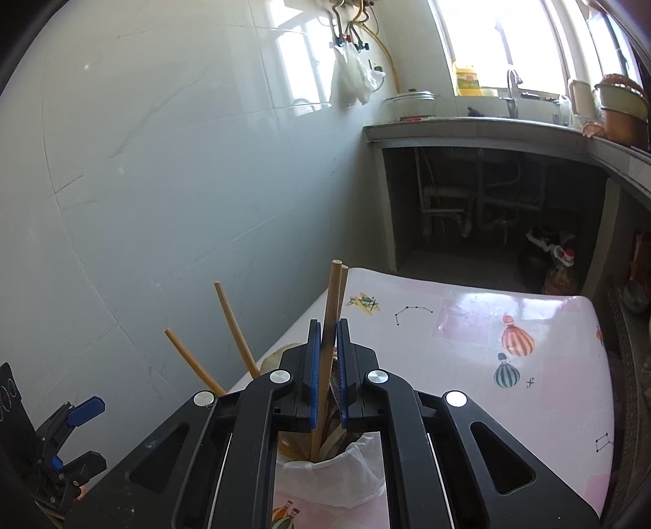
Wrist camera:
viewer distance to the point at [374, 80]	795 mm
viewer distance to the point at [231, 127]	510 mm
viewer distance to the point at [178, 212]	458 mm
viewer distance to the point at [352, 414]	66 mm
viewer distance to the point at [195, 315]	527 mm
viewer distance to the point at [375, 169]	1079 mm
